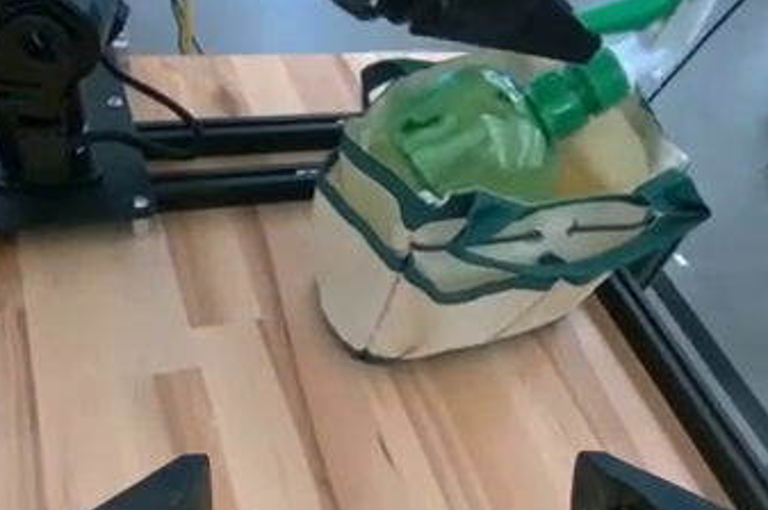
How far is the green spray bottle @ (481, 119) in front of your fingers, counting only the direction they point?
about 29.9cm
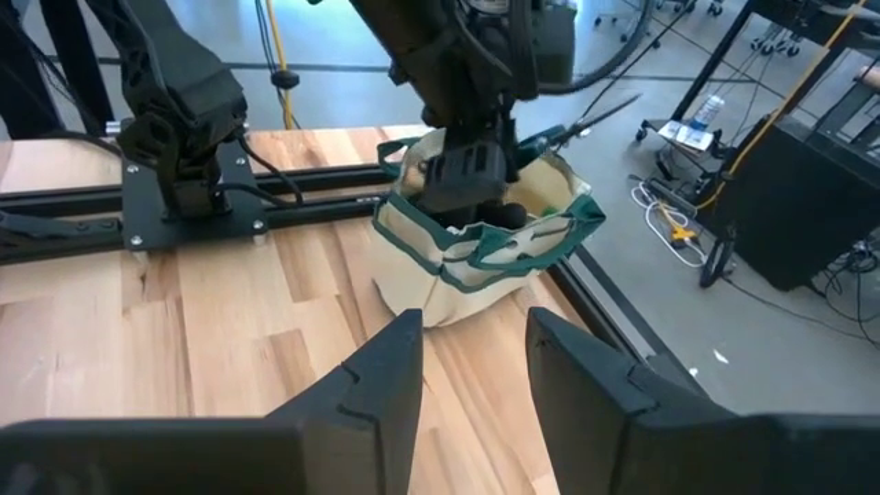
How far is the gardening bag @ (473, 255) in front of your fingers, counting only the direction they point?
about 22.7cm
